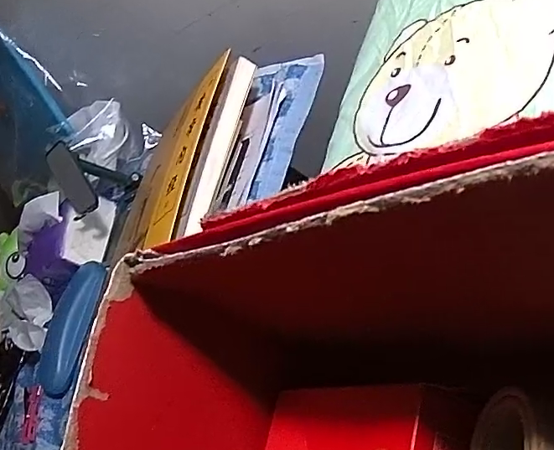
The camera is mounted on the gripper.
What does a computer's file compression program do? It makes files smaller so they take up less storage space and are quicker to send.
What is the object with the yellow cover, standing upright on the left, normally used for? Reading
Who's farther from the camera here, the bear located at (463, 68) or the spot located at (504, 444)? In this photo, of the bear located at (463, 68) and the spot located at (504, 444), the more distant one is the bear.
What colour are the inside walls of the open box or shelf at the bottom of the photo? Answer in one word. Red
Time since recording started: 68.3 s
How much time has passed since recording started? 68.3 seconds
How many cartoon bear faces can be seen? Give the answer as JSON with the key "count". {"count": 1}
